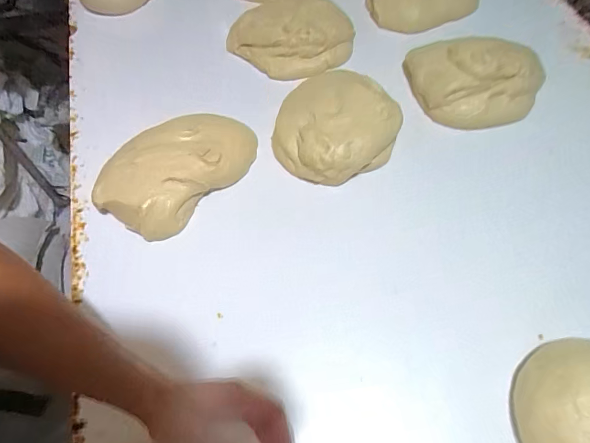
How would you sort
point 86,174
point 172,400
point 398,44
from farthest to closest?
point 398,44 > point 86,174 > point 172,400

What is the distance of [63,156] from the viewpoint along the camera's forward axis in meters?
1.58

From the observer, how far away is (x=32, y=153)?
5.376 ft

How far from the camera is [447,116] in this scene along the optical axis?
62.2 centimetres

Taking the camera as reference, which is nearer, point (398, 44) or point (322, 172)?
point (322, 172)

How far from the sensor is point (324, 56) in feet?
2.32

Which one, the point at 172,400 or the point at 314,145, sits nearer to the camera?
the point at 172,400

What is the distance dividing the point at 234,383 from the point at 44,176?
1.53 metres

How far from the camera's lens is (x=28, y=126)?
5.112 feet

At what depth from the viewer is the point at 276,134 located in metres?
0.62

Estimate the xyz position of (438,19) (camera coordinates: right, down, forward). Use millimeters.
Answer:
(281, -396, 748)

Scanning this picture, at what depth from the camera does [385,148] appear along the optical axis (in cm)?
58.5

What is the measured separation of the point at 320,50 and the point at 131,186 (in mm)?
411

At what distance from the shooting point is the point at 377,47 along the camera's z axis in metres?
0.76

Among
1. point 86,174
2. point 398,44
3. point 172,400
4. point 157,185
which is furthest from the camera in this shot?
point 398,44

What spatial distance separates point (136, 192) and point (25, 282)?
0.24m

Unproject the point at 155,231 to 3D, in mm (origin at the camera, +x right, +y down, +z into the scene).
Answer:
(-207, 15, 568)

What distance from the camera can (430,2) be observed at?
730mm

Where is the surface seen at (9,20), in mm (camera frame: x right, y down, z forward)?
(-812, -572, 1087)

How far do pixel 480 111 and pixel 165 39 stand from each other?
74.5cm

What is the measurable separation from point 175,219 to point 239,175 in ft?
0.39

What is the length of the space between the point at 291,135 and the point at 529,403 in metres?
0.46

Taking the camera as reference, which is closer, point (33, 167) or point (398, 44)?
point (398, 44)
